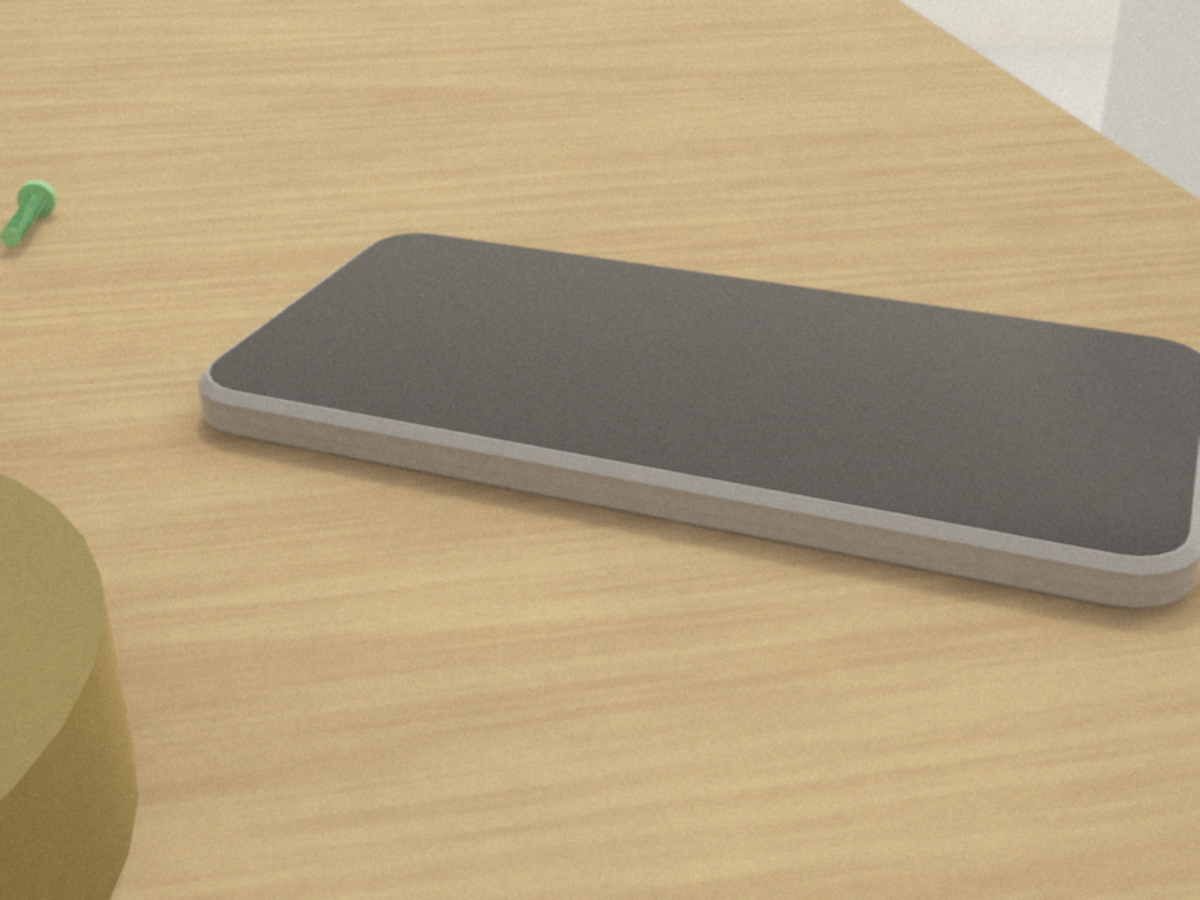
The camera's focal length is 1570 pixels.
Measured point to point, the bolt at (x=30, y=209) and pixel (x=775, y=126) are 172 millimeters apart.
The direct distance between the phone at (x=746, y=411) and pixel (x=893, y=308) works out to 47 millimeters.
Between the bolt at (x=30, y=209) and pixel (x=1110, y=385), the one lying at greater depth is the bolt at (x=30, y=209).
